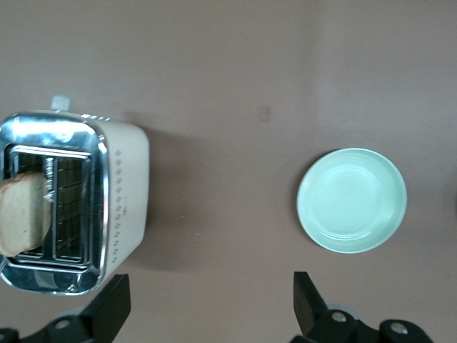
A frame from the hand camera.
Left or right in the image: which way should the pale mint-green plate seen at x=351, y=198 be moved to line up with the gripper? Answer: Left
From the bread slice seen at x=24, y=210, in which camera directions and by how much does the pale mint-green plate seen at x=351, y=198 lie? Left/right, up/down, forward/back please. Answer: Right by 49.3 cm / up by 0.1 cm / forward by 16.9 cm
